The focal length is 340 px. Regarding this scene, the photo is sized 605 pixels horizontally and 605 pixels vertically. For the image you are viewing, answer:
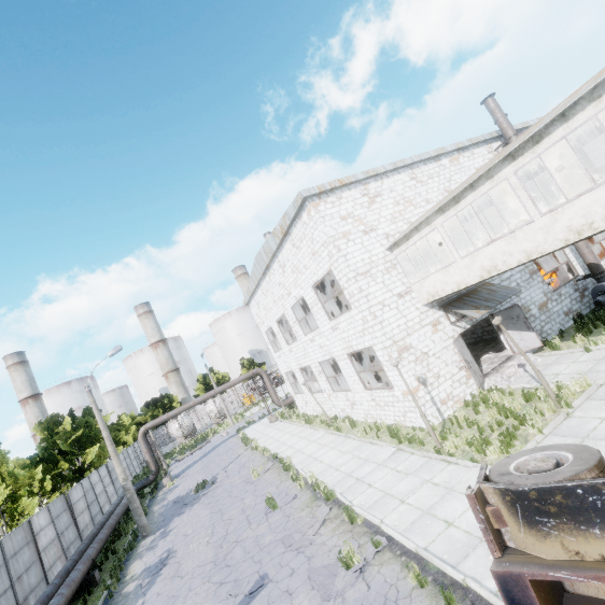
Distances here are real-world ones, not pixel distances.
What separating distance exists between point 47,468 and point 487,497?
34.4 m

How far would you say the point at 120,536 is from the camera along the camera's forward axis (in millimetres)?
20844

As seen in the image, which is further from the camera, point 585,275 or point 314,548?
point 585,275

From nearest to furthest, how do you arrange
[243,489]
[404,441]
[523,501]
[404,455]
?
[523,501], [404,455], [404,441], [243,489]

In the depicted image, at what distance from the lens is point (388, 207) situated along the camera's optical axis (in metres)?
16.4

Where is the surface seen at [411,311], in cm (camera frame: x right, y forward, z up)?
(485, 1528, -39)

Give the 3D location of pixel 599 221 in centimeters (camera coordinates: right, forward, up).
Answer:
(744, 859, 205)

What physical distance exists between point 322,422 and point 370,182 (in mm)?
15049

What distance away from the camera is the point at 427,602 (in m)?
6.63

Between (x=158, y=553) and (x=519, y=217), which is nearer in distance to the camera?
(x=158, y=553)

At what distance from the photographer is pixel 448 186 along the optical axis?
708 inches

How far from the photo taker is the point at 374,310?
14736mm

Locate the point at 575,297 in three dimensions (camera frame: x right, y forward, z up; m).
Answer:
(14.69, 18.52, 0.28)

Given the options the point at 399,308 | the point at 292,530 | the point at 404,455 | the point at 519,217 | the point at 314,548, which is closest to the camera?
the point at 314,548

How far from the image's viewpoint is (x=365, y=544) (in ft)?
30.1

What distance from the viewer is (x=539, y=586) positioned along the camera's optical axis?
368 cm

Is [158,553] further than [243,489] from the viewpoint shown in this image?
No

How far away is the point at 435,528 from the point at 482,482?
539 cm

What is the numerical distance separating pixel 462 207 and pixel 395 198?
5.36 meters

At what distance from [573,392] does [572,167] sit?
1771cm

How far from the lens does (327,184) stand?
15.5 metres

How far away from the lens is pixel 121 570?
51.6 feet

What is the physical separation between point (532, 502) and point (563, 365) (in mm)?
12683
